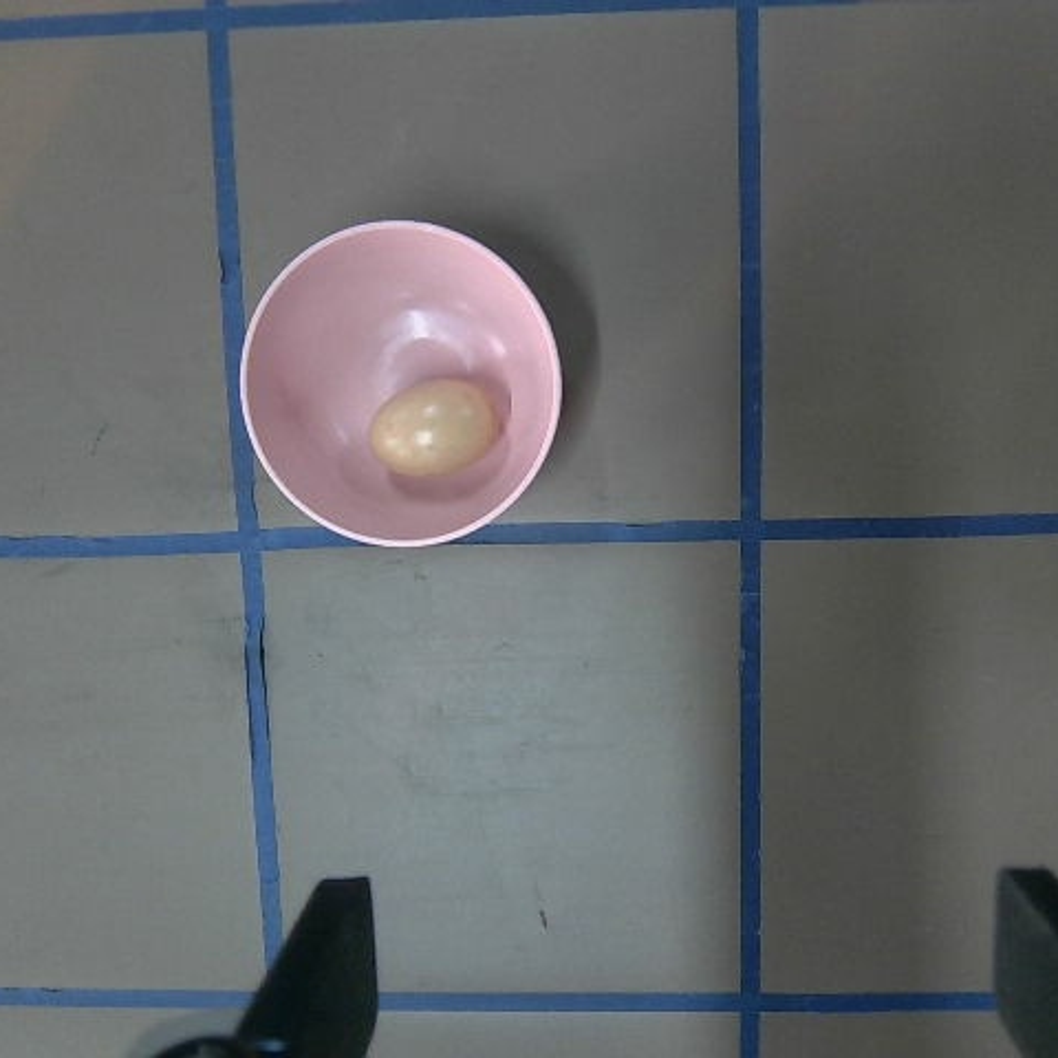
**Question:** Ignore everything else; how wide is the egg (metres)? Reply in plain English.
**Answer:** About 0.057 m, judging by the image.

